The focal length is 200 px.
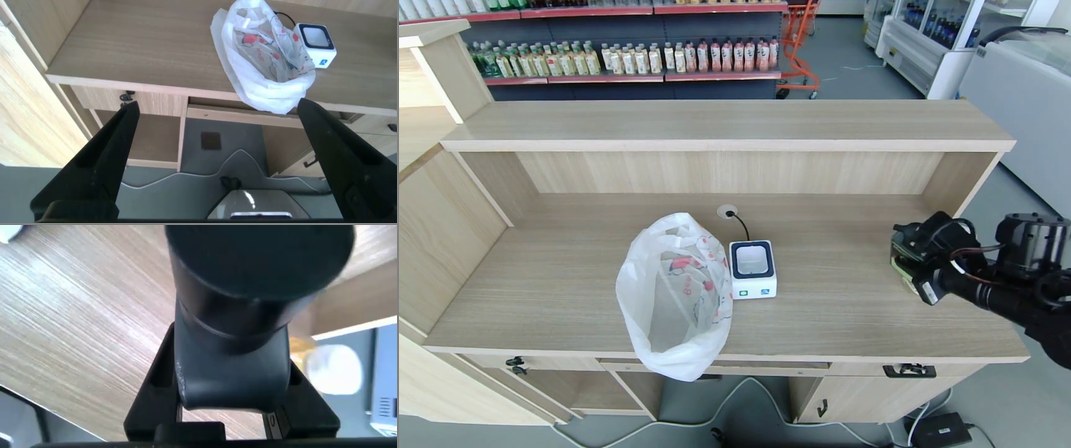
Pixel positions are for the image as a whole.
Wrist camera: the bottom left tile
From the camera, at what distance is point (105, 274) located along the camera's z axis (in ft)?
0.925

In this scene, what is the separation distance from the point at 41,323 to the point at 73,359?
0.056m

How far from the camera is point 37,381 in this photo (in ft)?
0.731

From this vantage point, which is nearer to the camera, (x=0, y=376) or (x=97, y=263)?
(x=0, y=376)

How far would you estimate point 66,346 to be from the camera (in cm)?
24.3

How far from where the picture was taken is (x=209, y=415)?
0.986 feet

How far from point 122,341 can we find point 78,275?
104mm

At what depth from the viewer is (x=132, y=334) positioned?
280 millimetres

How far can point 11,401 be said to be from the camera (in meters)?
0.624

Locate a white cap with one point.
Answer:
[333, 369]

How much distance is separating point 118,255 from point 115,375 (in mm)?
175

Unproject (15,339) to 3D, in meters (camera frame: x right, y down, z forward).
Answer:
(-0.204, 0.004, 0.223)

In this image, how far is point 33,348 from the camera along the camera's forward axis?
22.8 centimetres

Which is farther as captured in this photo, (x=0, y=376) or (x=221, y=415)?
(x=221, y=415)

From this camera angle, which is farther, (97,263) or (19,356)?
(97,263)

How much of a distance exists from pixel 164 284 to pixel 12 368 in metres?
0.214

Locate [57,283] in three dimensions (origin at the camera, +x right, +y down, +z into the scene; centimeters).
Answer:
(-17.8, -6.6, 25.3)

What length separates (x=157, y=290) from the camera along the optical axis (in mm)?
310
